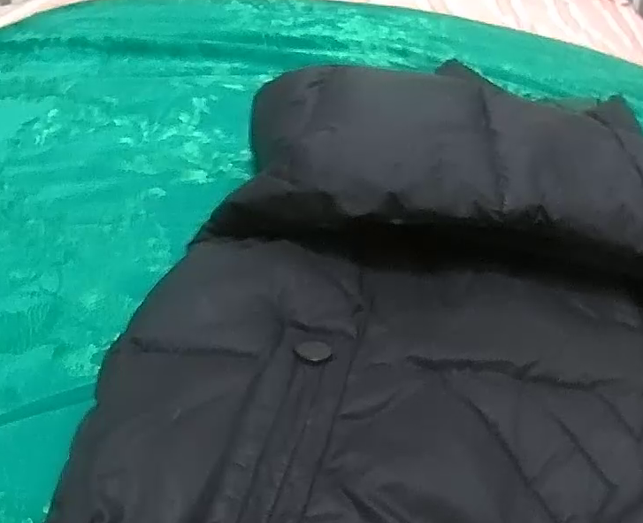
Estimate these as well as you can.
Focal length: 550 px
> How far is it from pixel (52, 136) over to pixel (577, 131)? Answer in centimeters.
roughly 40.7 centimeters
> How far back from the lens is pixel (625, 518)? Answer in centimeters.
roughly 14.0 centimeters
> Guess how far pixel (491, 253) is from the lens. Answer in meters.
roughly 0.259 meters
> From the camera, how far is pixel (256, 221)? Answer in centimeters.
roughly 26.6 centimeters
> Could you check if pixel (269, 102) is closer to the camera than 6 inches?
nope
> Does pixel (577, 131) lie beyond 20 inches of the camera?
nope
